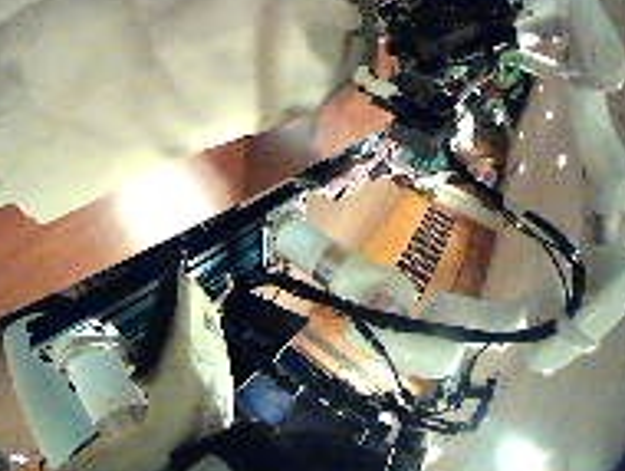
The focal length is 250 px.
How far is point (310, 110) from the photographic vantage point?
0.851 ft

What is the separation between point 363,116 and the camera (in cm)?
48.6

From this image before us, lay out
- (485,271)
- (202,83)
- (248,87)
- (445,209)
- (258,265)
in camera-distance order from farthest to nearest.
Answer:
(445,209) → (485,271) → (258,265) → (248,87) → (202,83)

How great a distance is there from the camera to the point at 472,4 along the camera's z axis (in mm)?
163

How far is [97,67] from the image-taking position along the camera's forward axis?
0.09 metres

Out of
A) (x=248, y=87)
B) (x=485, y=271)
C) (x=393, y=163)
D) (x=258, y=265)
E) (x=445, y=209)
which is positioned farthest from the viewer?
(x=445, y=209)

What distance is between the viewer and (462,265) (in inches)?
211.16

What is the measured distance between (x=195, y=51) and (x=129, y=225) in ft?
0.56

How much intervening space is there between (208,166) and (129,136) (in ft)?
0.37

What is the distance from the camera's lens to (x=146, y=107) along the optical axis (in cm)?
12.7

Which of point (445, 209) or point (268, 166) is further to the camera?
point (445, 209)

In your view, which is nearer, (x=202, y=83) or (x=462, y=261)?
(x=202, y=83)

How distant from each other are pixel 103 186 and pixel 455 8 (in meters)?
0.38

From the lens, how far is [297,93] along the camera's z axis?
0.750ft

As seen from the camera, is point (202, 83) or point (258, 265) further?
point (258, 265)

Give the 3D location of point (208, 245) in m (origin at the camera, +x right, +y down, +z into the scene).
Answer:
(-0.174, 0.023, 0.409)

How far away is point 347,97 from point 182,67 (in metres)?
0.33

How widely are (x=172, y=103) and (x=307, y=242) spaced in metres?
0.40

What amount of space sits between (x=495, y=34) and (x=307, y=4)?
21.0 centimetres

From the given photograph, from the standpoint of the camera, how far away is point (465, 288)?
5.09m

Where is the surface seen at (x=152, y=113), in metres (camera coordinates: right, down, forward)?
(-0.110, -0.078, 0.134)

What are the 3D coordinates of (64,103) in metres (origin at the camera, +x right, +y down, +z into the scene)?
(-0.144, -0.065, 0.085)

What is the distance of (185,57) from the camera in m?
0.13
